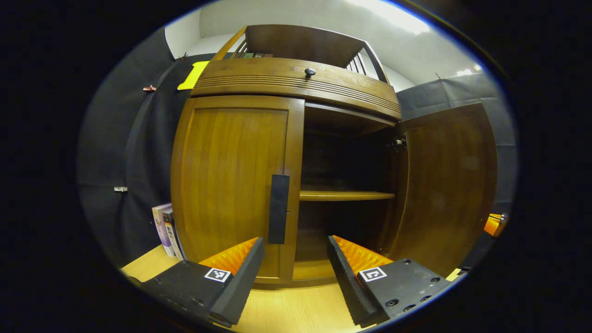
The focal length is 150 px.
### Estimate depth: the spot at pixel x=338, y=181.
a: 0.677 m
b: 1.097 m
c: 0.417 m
a: 0.677 m

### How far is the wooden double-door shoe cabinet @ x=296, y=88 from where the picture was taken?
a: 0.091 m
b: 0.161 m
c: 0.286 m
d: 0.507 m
c: 0.286 m

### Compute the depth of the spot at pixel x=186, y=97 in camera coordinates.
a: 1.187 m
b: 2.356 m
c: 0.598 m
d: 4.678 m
c: 0.598 m

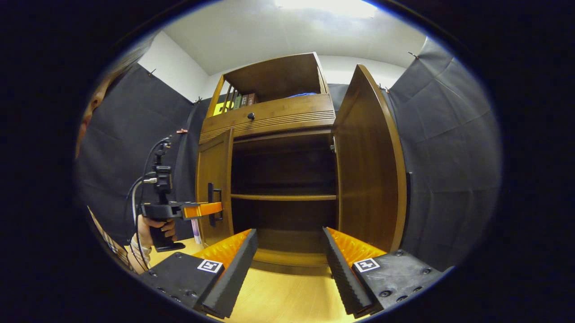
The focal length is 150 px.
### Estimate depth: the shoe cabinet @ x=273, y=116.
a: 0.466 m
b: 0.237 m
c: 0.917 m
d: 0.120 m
a: 0.466 m

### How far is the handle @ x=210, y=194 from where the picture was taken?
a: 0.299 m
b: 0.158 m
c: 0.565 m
a: 0.299 m

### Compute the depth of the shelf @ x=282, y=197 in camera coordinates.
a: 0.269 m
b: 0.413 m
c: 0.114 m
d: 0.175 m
b: 0.413 m

